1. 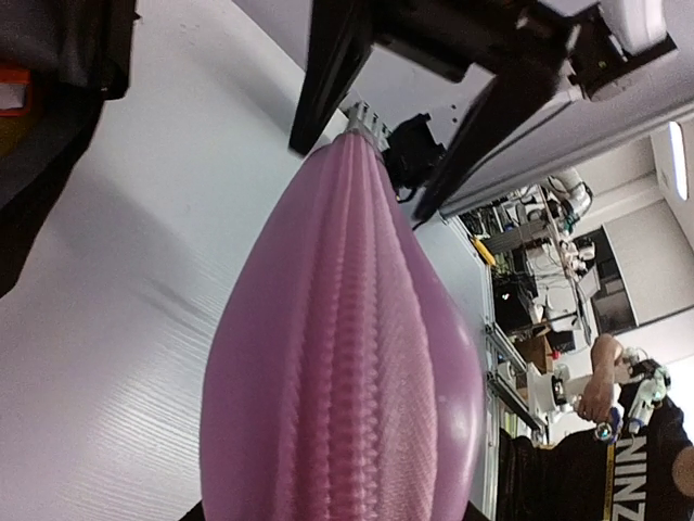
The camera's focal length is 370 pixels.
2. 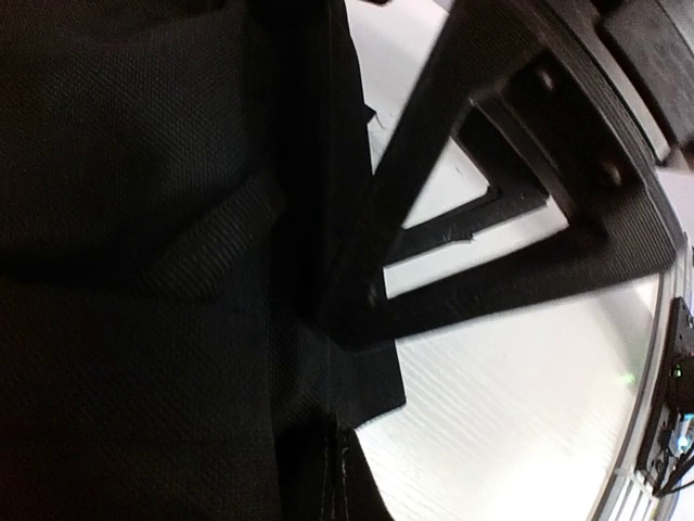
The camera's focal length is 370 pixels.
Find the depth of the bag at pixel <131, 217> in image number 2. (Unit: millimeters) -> 64 mm
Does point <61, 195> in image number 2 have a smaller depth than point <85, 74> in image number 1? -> Yes
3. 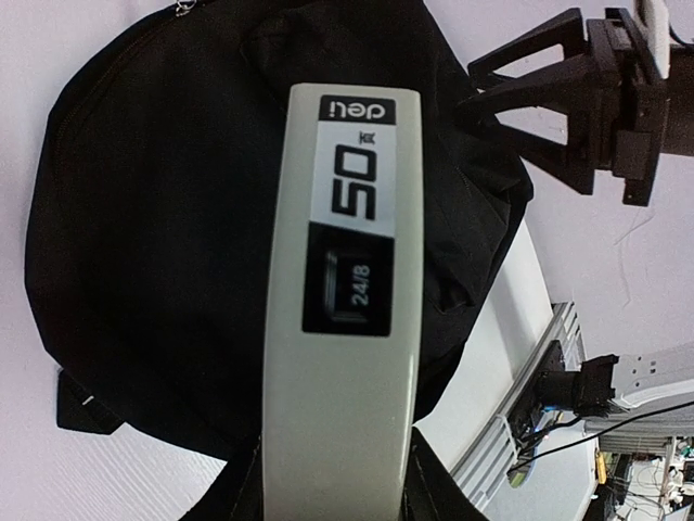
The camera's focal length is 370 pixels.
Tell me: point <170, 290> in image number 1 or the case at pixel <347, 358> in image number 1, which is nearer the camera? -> The case at pixel <347, 358> in image number 1
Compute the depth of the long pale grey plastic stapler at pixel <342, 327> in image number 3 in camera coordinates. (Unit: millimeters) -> 61 mm
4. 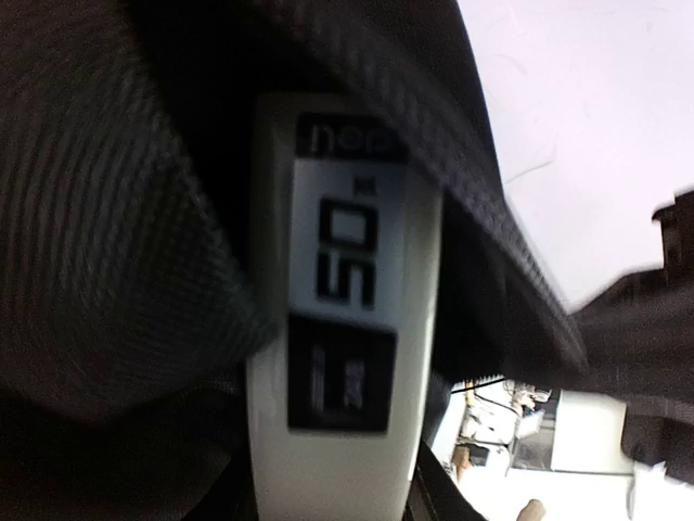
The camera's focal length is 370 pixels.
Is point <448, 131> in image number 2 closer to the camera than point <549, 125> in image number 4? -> Yes
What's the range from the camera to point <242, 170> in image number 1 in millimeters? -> 392 mm
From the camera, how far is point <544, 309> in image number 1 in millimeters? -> 2917 mm
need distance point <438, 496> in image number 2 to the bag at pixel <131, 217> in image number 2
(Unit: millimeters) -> 200 mm
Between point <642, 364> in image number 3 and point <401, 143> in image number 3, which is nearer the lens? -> Point <401, 143> in image number 3
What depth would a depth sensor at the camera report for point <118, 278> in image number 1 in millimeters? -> 250 mm
